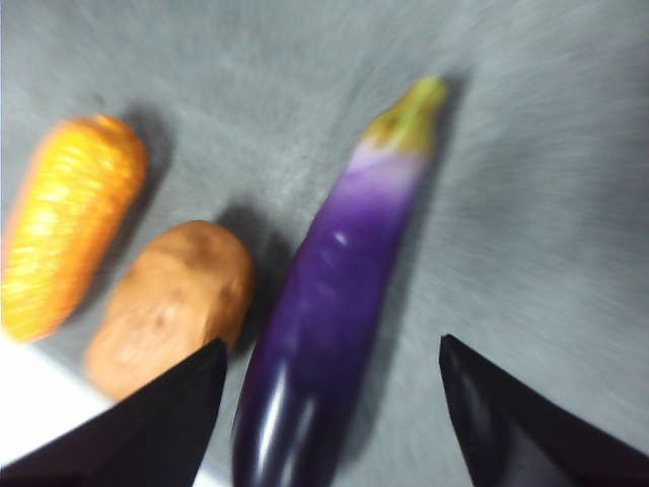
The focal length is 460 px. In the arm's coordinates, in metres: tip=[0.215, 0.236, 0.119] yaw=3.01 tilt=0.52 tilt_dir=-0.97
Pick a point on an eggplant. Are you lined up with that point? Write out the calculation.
Eggplant: pixel (335, 305)
Spot straight below the gripper: (405, 307)
Gap right in the picture ≈ -0.018 m
Gap up in the picture ≈ 0.006 m
Picture right, in the arm's axes = (cos(yaw), sin(yaw)) = (cos(3.01), sin(3.01)) = (-0.991, 0.131)
Picture up, in the arm's axes = (-sin(yaw), cos(yaw)) = (-0.131, -0.991)
Move = gap right × picture right + gap up × picture up = -0.018 × (-0.991, 0.131) + 0.006 × (-0.131, -0.991) = (0.017, -0.008) m
Goal = tip + move = (0.215, 0.236) + (0.017, -0.008) = (0.232, 0.228) m
Length of the move = √(0.017² + (-0.008)²) = 0.019 m
Lined up (within 0.02 m)? 0.019 < 0.02, so yes
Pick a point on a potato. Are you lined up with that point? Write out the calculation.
Potato: pixel (177, 305)
Spot straight below the gripper: (405, 307)
Gap right in the picture ≈ -0.086 m
Gap up in the picture ≈ 0.003 m
Picture right, in the arm's axes = (cos(yaw), sin(yaw)) = (cos(3.01), sin(3.01)) = (-0.991, 0.131)
Picture up, in the arm's axes = (-sin(yaw), cos(yaw)) = (-0.131, -0.991)
Move = gap right × picture right + gap up × picture up = -0.086 × (-0.991, 0.131) + 0.003 × (-0.131, -0.991) = (0.085, -0.014) m
Goal = tip + move = (0.215, 0.236) + (0.085, -0.014) = (0.300, 0.222) m
Length of the move = √(0.085² + (-0.014)²) = 0.086 m
Lined up (within 0.02 m)? 0.086 ≥ 0.02, so no
